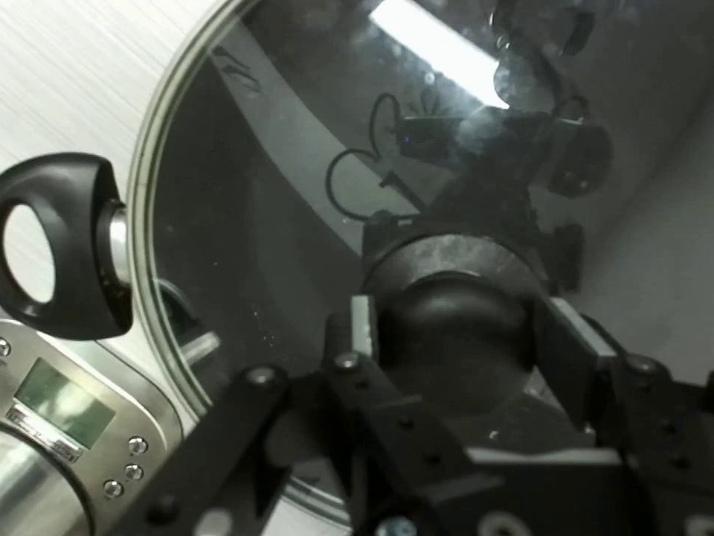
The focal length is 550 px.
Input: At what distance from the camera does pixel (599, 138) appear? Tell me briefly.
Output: From the lens, pixel (599, 138) is about 18.2 cm away.
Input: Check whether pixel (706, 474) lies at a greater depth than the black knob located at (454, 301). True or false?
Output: False
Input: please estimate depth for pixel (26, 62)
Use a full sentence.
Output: The distance from the camera to pixel (26, 62) comes out to 30.6 cm.
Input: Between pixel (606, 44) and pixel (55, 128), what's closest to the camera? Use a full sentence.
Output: Comparing pixel (606, 44) and pixel (55, 128), the smaller distance from the camera belongs to pixel (606, 44).
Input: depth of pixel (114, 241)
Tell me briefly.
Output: Pixel (114, 241) sits 21.0 cm from the camera.
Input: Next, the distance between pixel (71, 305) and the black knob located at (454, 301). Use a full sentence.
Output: Pixel (71, 305) and the black knob located at (454, 301) sit about 16.0 cm from each other.
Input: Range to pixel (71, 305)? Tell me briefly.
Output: Judging by eye, pixel (71, 305) is 22.2 cm from the camera.
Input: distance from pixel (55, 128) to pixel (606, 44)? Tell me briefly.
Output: The distance separating pixel (55, 128) and pixel (606, 44) is roughly 29.3 cm.
